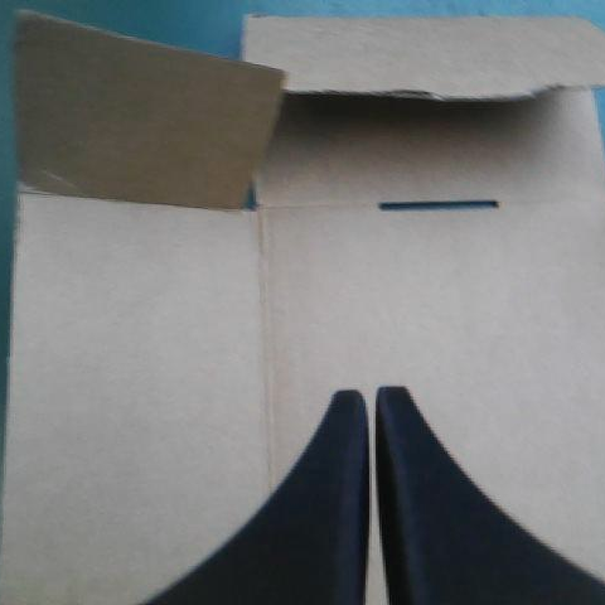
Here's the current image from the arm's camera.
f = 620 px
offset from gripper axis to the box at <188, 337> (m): left: 0.082; down: 0.059
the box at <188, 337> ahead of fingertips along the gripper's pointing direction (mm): 159
